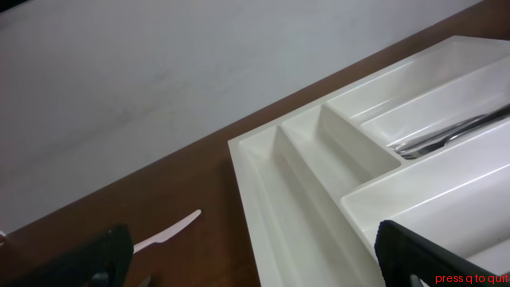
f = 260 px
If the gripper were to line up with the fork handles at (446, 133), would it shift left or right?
Right.
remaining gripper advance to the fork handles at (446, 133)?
234 mm.
